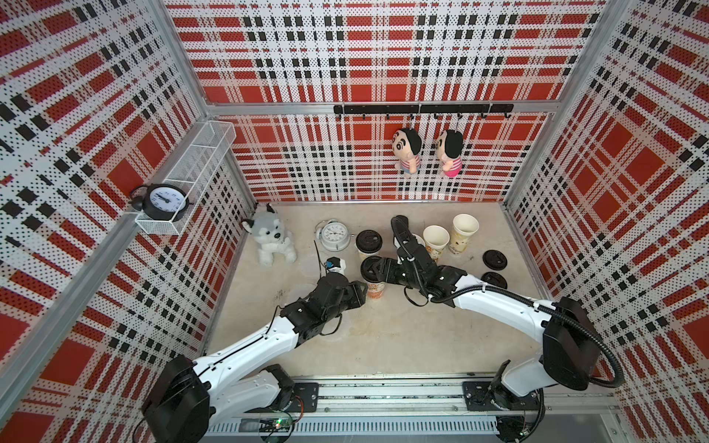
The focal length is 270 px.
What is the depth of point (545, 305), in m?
0.46
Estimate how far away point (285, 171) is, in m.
1.15
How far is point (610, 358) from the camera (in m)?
0.39
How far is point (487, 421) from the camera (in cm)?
71.6
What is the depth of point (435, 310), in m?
0.91
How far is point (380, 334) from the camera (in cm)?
86.4
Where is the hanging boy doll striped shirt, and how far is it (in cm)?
(407, 143), 92.6 cm
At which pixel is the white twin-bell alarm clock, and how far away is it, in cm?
(333, 235), 107.1 cm
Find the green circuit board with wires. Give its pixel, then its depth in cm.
(273, 430), 72.7 cm
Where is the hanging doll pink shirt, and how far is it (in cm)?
(449, 148), 95.9 cm
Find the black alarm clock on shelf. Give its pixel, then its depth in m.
(168, 203), 0.656 m
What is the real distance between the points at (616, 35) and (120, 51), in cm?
125.4
